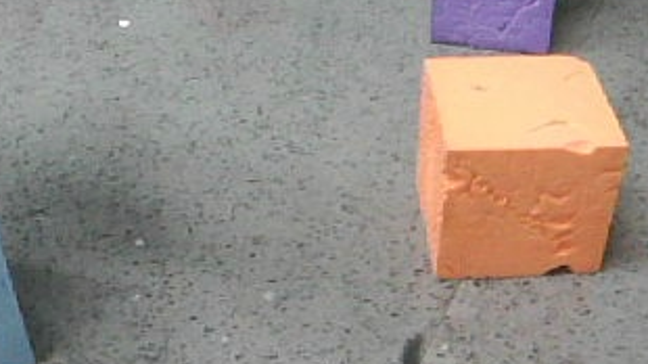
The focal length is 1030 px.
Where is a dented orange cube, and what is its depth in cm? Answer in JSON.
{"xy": [525, 147], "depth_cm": 34.5}
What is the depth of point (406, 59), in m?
0.501
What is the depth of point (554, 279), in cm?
38.2
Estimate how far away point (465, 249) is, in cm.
37.1
